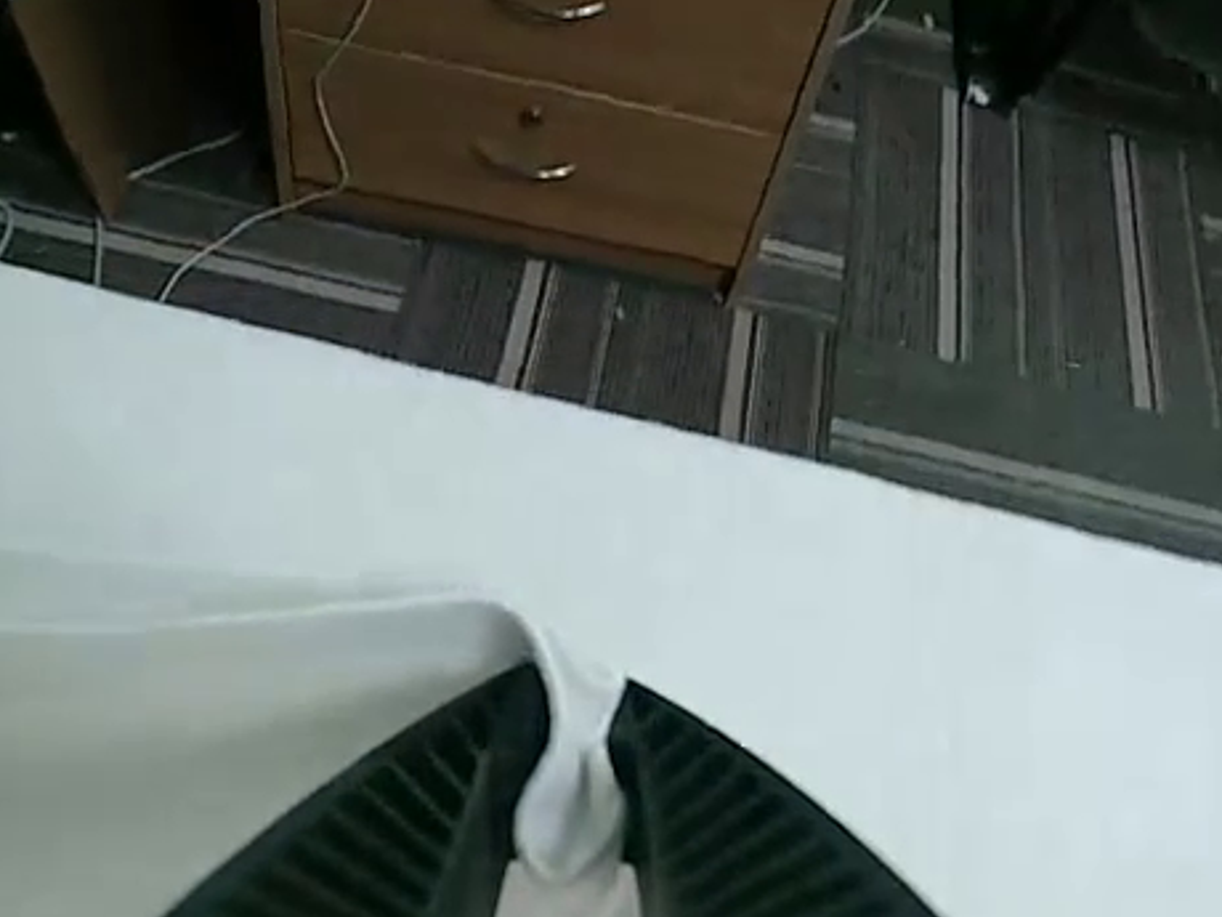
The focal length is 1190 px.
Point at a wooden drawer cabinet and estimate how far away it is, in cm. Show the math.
Pixel: (535, 57)
Edge pixels: (269, 95), (811, 95)
Size in the image = 811 - 269 = 542 px
Physical size ≈ 57.6 cm
Depth = focal length · physical size / size in the image = 1190 · 57.6 / 542 = 126.5 cm
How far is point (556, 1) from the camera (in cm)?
117.6
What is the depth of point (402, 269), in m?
1.388
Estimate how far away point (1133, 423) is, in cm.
142.8
